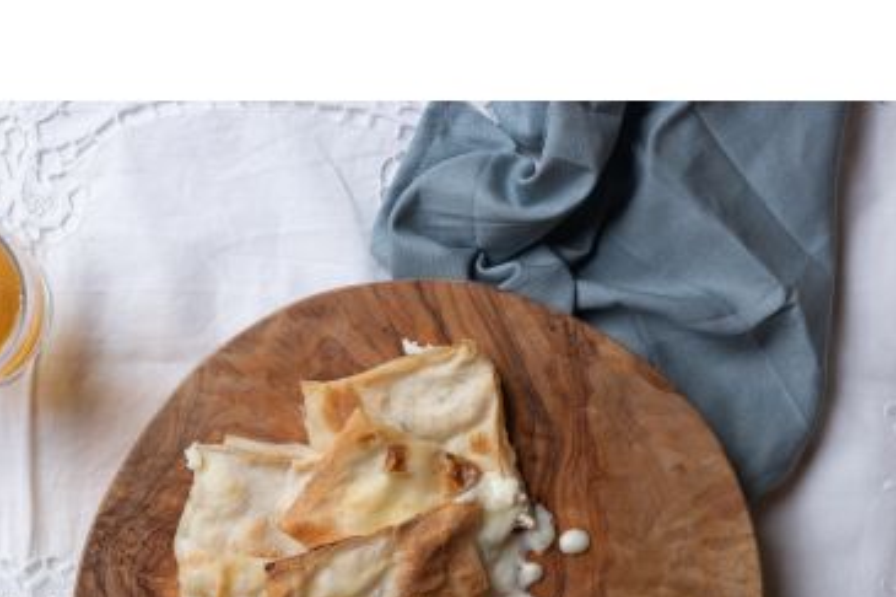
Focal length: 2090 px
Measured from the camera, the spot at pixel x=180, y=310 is 0.88 m away.
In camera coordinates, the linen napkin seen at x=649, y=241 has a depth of 0.86 m.
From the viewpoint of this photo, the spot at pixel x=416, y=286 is 0.84 m away.
